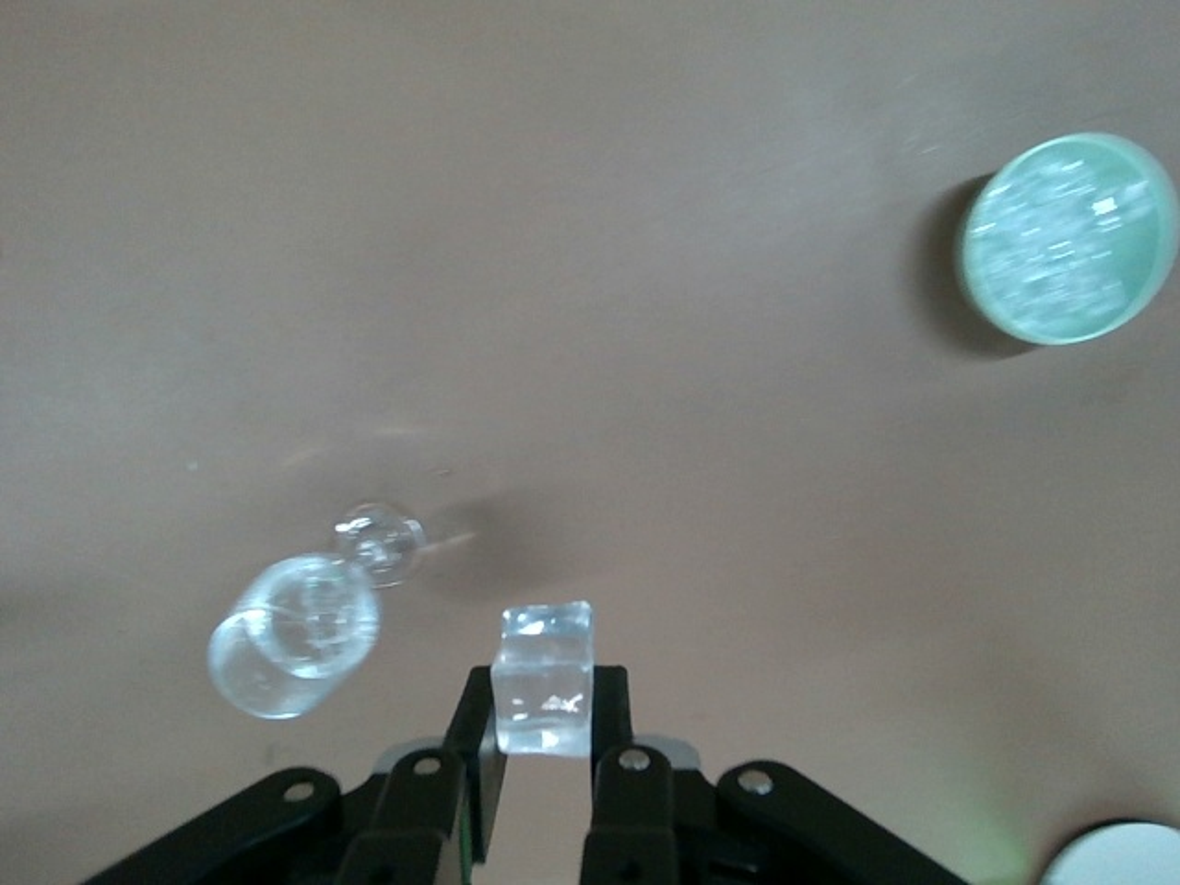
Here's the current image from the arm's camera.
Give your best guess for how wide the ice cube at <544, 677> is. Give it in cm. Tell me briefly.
The ice cube at <544, 677> has a width of 2.1 centimetres.
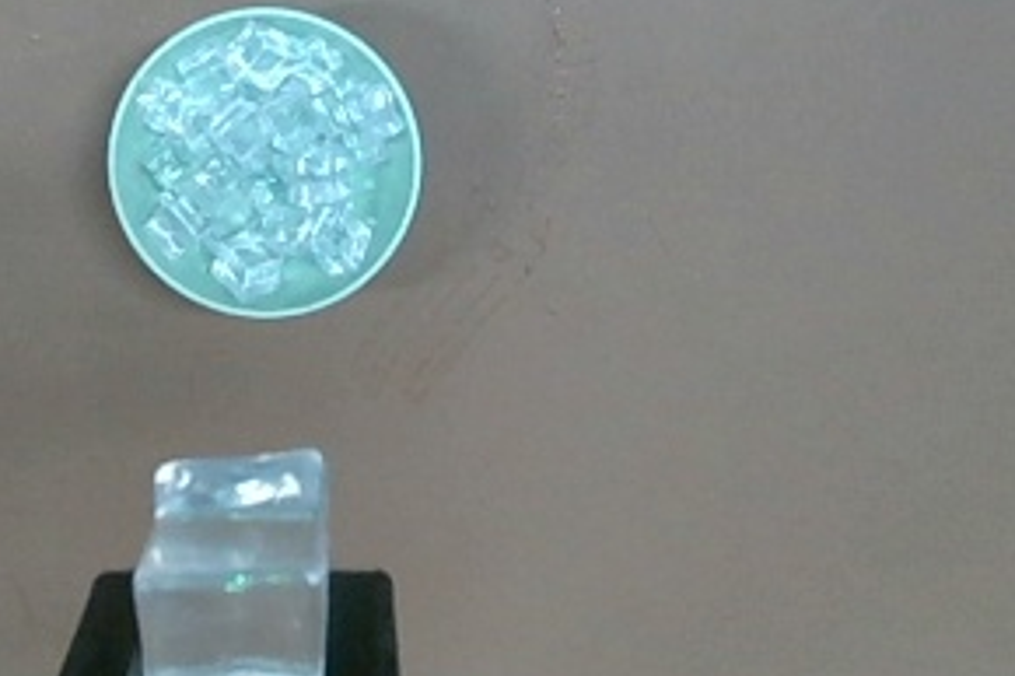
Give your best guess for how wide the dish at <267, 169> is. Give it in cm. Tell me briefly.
The dish at <267, 169> has a width of 13.4 centimetres.
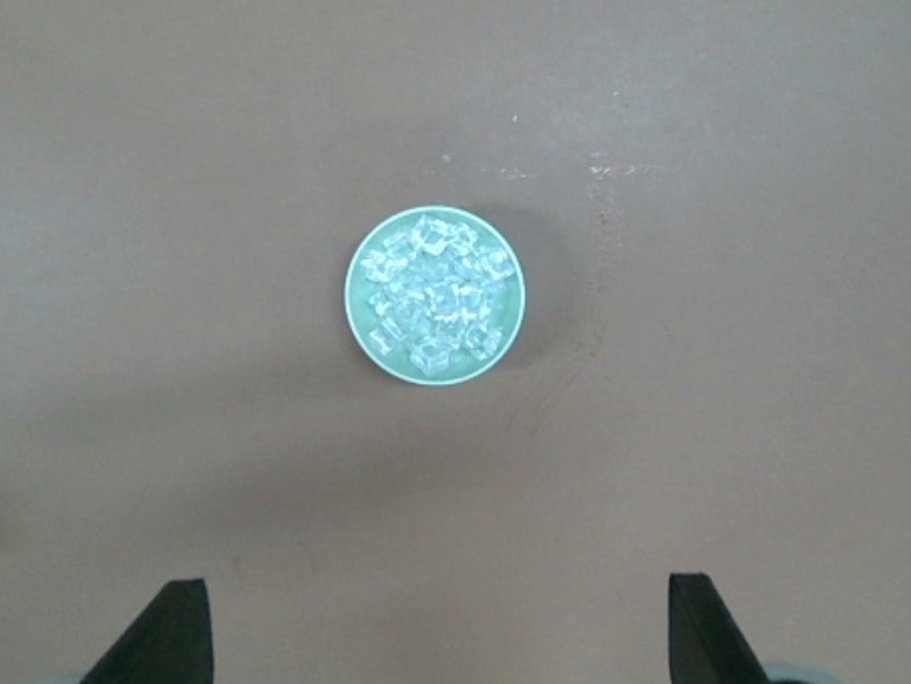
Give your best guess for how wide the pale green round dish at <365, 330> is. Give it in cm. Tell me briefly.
The pale green round dish at <365, 330> has a width of 13.6 centimetres.
